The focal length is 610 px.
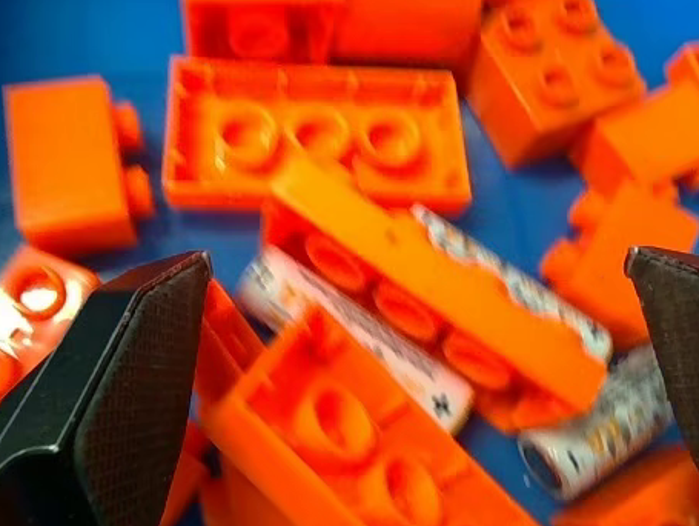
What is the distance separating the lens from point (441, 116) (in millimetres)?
135

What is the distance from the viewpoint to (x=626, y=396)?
0.12m

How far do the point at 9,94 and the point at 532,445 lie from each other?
4.68 inches

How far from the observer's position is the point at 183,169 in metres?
0.12

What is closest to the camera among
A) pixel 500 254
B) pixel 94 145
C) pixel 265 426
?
pixel 265 426

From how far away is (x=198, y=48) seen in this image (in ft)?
0.41

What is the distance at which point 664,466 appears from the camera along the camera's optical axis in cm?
11.3

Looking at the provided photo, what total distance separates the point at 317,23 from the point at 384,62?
0.070 ft

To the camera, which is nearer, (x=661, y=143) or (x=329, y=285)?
(x=329, y=285)

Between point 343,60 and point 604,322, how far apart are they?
0.08m

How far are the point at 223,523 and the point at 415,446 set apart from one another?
0.03 m

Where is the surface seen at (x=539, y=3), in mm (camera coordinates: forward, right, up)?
(145, 46, 63)

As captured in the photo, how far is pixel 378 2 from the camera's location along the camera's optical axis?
12.9cm

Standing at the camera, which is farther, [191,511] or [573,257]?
[573,257]

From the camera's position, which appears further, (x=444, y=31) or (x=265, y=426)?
(x=444, y=31)

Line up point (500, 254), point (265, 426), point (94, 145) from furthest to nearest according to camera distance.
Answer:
1. point (500, 254)
2. point (94, 145)
3. point (265, 426)

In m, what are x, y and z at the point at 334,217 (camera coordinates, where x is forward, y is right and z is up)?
(0.105, -0.003, 0.008)

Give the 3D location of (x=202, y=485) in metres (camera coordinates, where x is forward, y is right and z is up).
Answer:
(0.101, -0.024, -0.037)

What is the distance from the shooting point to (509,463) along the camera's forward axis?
0.12m

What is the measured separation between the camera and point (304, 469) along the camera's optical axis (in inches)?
3.44

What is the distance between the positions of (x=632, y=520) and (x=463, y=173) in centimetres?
7.2

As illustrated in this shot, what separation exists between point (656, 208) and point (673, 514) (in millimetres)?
61

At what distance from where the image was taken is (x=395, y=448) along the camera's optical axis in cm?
9.7
